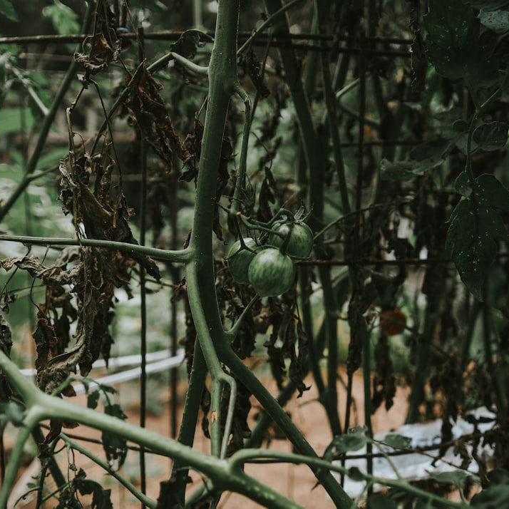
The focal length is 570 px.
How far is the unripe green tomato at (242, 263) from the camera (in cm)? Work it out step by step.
Edge pixels: (249, 237), (238, 283)
True size ≈ 5.5 cm
Size in pixels = sqrt((249 - 238)^2 + (283 - 237)^2) = 47 px
Depth = focal length * true size / size in pixels = 570 * 5.5 / 47 = 66.7 cm
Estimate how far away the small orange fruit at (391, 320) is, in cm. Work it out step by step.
Edge pixels: (393, 309), (393, 335)
True size ≈ 5.9 cm
Size in pixels = 335 - 309 = 26 px
Depth = focal length * true size / size in pixels = 570 * 5.9 / 26 = 129.3 cm
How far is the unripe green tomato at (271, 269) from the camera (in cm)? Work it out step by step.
Edge pixels: (270, 247), (270, 297)
True size ≈ 5.2 cm
Size in pixels = 297 - 247 = 50 px
Depth = focal length * true size / size in pixels = 570 * 5.2 / 50 = 59.3 cm
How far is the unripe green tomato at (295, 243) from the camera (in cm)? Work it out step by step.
Edge pixels: (268, 241), (314, 241)
True size ≈ 5.1 cm
Size in pixels = 314 - 268 = 46 px
Depth = focal length * true size / size in pixels = 570 * 5.1 / 46 = 63.2 cm
